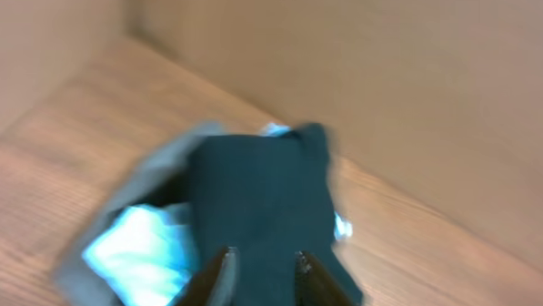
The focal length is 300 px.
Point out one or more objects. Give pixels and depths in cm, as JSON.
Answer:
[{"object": "tan wall", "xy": [385, 92], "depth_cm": 45.2}]

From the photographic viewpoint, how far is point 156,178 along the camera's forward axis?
34.7 centimetres

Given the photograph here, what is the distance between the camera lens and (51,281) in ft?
1.077

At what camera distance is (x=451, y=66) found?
38.6 centimetres

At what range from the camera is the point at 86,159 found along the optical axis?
408 millimetres

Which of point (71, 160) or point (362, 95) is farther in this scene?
point (362, 95)

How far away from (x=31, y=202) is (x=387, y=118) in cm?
52.0

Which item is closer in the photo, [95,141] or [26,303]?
[26,303]

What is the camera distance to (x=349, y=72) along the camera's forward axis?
0.445 meters

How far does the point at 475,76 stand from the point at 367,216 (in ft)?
0.932

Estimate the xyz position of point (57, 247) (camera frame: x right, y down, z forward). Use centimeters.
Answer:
(-25.7, 11.3, 34.6)

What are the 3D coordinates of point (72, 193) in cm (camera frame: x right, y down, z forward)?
(-26.2, 5.3, 38.0)

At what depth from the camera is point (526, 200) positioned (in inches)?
20.89

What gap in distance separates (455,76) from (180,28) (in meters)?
0.417

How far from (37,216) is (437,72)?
0.545 meters

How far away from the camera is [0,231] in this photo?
333 millimetres

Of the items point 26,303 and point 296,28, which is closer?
point 26,303

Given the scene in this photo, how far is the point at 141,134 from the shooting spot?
457 mm
